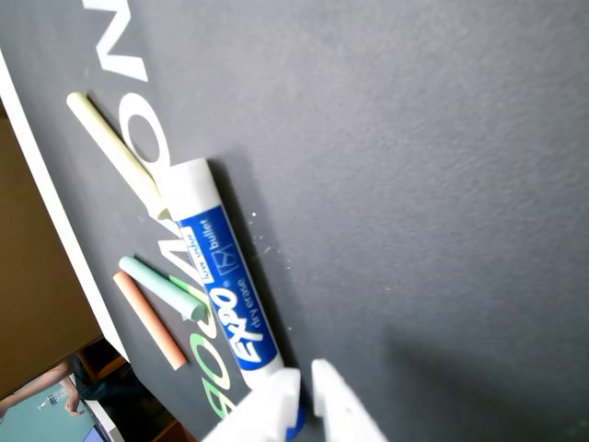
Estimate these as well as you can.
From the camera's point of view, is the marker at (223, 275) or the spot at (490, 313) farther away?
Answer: The marker at (223, 275), by depth.
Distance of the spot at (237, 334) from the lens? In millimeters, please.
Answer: Somewhere near 119 mm.
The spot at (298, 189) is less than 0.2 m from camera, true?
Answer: Yes
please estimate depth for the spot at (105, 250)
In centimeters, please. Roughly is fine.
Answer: Roughly 25 cm.
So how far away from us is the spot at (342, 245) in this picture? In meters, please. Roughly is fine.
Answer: Close to 0.09 m.
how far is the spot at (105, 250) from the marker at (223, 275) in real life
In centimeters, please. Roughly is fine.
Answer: Somewhere around 18 cm.
